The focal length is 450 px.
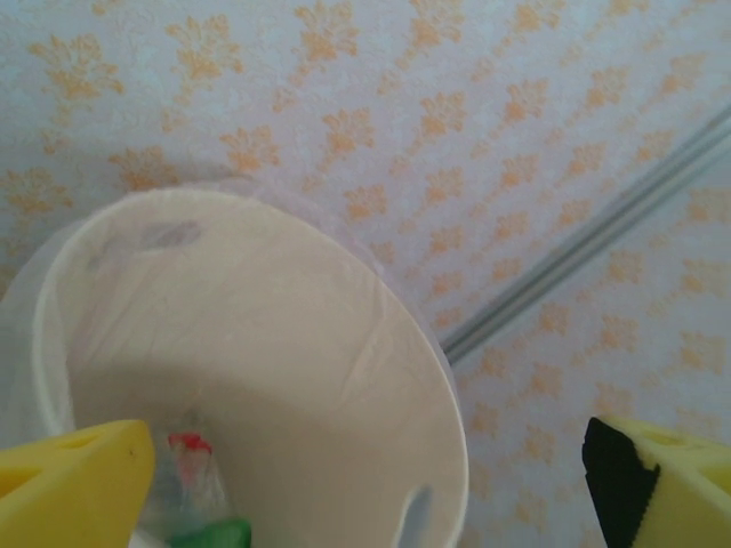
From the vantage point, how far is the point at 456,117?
0.45 meters

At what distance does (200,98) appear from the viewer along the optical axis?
365 millimetres

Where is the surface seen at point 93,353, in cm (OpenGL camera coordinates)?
(-20.7, -6.1, -34.6)

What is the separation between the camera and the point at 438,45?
38.8 centimetres

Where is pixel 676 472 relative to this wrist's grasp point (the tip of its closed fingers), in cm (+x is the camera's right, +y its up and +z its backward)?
(4.6, 0.5, 2.7)

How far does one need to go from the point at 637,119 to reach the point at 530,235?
0.19 meters

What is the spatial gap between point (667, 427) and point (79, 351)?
63.5 centimetres

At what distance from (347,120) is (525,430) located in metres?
0.53

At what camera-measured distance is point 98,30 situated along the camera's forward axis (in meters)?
0.31

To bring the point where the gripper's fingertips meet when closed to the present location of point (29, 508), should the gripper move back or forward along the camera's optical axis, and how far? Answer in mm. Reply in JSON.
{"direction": "back", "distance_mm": 31}

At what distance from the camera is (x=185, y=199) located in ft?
0.94

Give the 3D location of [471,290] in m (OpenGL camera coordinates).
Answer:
(0.172, -0.024, -0.694)

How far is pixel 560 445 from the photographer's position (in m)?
0.63

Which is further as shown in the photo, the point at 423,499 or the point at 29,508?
the point at 423,499

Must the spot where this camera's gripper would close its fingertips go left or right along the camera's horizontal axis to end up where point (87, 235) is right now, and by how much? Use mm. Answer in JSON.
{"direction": "left", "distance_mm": 136}

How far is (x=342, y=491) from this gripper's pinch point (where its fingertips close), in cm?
30.4

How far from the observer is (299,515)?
398 mm

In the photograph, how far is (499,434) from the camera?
2.316 ft

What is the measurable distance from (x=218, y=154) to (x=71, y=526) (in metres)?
0.38

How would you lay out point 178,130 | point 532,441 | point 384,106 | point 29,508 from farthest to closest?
point 532,441 → point 384,106 → point 178,130 → point 29,508

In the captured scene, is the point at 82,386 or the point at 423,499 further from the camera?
the point at 82,386

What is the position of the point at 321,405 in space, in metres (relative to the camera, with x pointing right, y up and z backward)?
(-0.034, -0.117, -0.401)

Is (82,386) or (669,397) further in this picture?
(669,397)

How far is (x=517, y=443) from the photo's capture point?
0.68 metres

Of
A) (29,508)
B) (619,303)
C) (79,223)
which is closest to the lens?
(29,508)

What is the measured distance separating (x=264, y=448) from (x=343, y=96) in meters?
0.34

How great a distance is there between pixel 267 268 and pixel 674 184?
1.793 feet
